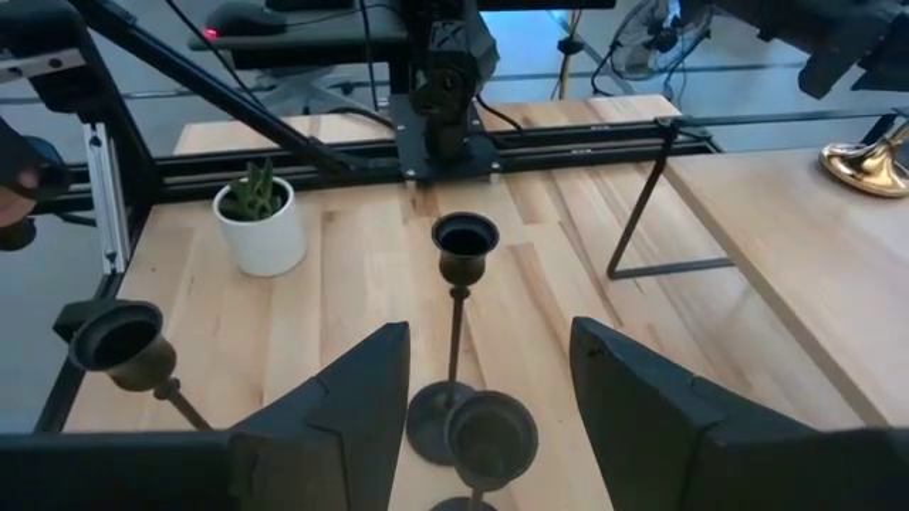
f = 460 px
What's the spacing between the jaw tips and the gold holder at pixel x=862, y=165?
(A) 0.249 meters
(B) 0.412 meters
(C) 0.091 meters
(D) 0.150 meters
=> B
